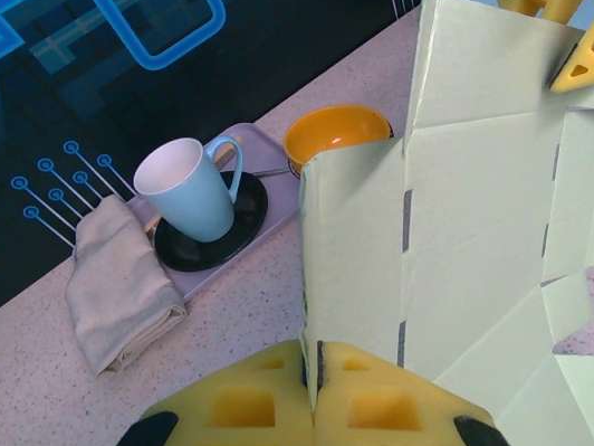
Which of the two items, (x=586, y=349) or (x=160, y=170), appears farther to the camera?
(x=160, y=170)

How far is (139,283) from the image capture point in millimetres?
500

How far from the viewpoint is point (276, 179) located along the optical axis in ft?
1.814

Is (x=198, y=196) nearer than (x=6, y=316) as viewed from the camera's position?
Yes

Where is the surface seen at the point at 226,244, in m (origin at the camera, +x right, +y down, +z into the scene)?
(-0.081, 0.024, 0.502)

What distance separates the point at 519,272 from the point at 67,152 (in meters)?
0.532

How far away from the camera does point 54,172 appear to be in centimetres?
55.0

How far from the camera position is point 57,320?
0.545m

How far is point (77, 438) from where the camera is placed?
1.414 ft

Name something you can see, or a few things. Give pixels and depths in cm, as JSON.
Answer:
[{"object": "box", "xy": [466, 229], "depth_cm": 16.1}]

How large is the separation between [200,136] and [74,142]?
0.165 meters

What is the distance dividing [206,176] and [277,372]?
0.401 metres

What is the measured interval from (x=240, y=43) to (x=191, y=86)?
90 mm

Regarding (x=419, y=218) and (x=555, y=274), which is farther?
(x=555, y=274)

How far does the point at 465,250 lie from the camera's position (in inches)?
6.49

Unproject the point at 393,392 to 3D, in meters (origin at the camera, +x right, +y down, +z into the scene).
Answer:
(0.016, 0.027, 0.070)

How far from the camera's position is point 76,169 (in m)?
0.563

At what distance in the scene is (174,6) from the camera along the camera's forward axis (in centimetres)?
52.2
